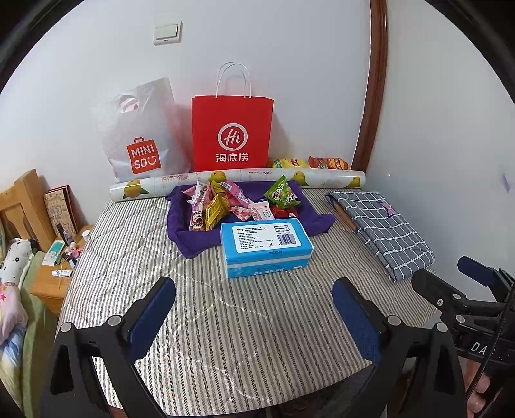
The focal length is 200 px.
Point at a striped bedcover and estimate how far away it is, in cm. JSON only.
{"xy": [256, 341], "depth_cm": 25.4}
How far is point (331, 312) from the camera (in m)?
0.298
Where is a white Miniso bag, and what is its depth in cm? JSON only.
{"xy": [136, 125], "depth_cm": 39.9}
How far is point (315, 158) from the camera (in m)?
0.718
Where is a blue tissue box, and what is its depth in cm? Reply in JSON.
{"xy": [256, 247], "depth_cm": 32.8}
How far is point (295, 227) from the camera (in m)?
0.378
